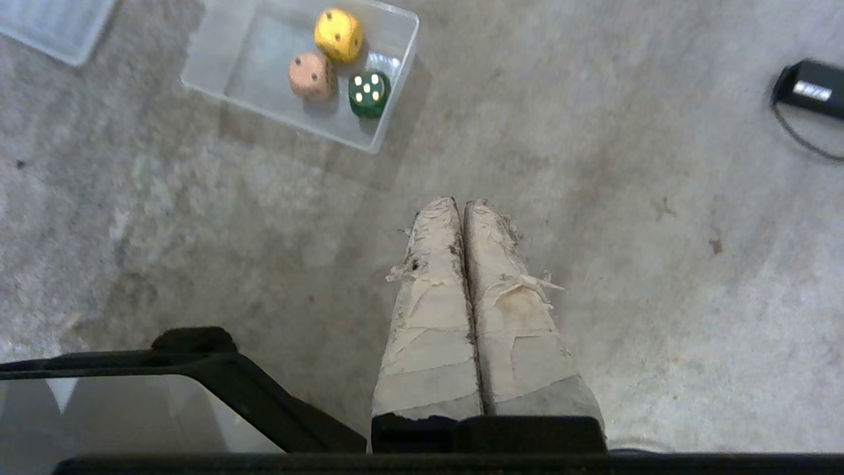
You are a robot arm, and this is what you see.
A gripper closing on the green die near (367, 83) needs an opening of about 0.051 meters.
As far as I can tell, the green die near (367, 83) is 0.536 meters from the camera.
The estimated depth of the yellow die near (338, 30) from the camera is 0.541 meters.
